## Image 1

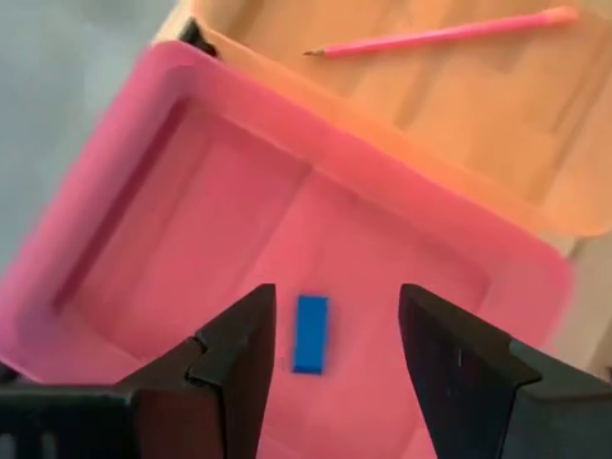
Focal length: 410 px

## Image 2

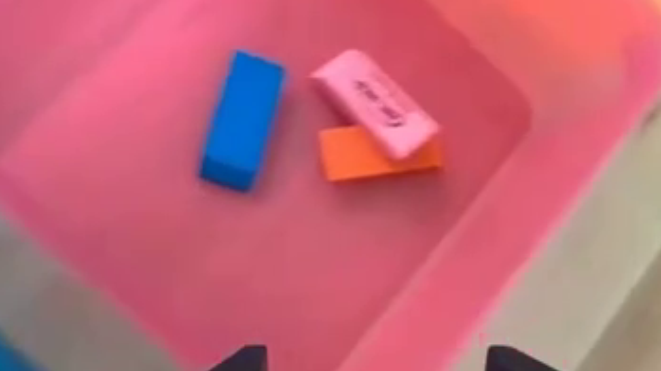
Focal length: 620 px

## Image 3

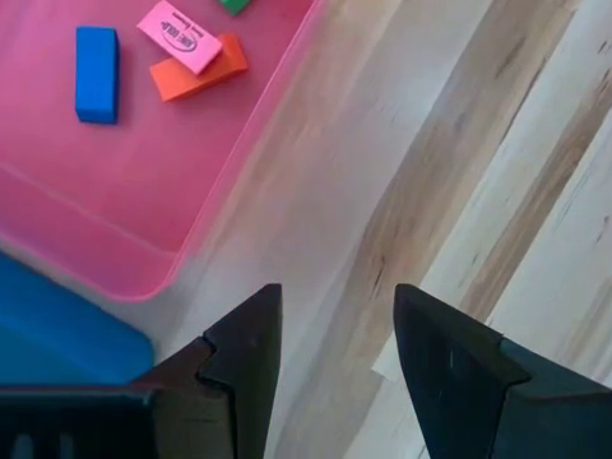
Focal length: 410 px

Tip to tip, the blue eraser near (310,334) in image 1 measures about 5 cm.
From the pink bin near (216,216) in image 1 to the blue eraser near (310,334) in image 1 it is 10 cm.
